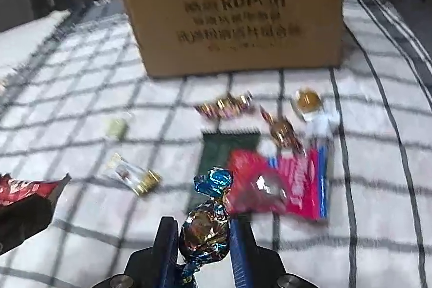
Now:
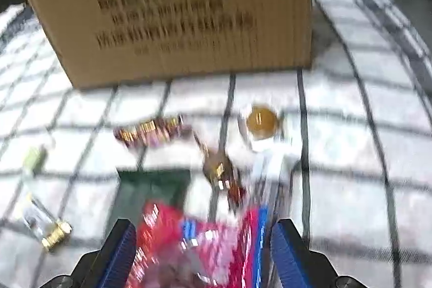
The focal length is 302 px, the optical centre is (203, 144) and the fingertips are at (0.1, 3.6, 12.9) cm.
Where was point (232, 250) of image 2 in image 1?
[304, 173]
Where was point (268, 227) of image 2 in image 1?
[323, 164]
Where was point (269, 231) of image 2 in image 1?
[324, 167]
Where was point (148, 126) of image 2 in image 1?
[224, 103]
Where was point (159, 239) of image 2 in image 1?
[247, 173]
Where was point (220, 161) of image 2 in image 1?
[283, 125]
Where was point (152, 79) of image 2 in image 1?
[217, 71]
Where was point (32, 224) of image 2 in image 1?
[124, 175]
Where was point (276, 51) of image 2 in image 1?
[315, 53]
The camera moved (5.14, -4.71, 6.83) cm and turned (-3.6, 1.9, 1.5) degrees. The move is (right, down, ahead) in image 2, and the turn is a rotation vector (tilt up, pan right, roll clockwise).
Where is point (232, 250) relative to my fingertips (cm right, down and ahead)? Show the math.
In image 1: (304, 173)
Lens distortion: small
With the camera's turn undone = (304, 173) rotated by (3.6, -1.9, -1.5) degrees = (293, 151)
Disparity in y = 151 - 250 = -99 px
Pixels from centre = 151 - 144 = 7 px
Depth = (focal length * move down - pixels from centre * move ahead) / disparity = (302 * (-4.71) - 7 * 6.83) / (-99) = (-1422.42 - 47.81) / (-99) = -1470.23 / (-99) = 14.9 cm
Right of the camera: about 1.5 cm
Down from the camera: about 5.4 cm
Offset = (right, down, depth) - fingertips = (1.5, 5.4, 14.9) - (0.1, 3.6, 12.9) = (1.4, 1.8, 2.0) cm
Between the fingers? no
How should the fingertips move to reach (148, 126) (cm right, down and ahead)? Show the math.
In image 1: (224, 103)
Lens distortion: small
With the camera's turn undone = (224, 103) rotated by (3.6, -1.9, -1.5) degrees = (213, 83)
Disparity in x = 213 - 148 = 65 px
Pixels from centre = 213 - 203 = 10 px
Depth = (focal length * move right - pixels from centre * move ahead) / disparity = (302 * 5.14 - 10 * 6.83) / 65 = (1552.28 - 68.3) / 65 = 1483.98 / 65 = 22.8 cm
Right of the camera = (x - centre x) * depth / focal length = (148 - 203) * 22.8 / 302 = -4.2 cm
Down from the camera = (y - centre y) * depth / focal length = (126 - 144) * 22.8 / 302 = -1.4 cm
Offset = (right, down, depth) - fingertips = (-4.2, -1.4, 22.8) - (0.1, 3.6, 12.9) = (-4.3, -5.0, 9.9) cm
Between the fingers? no
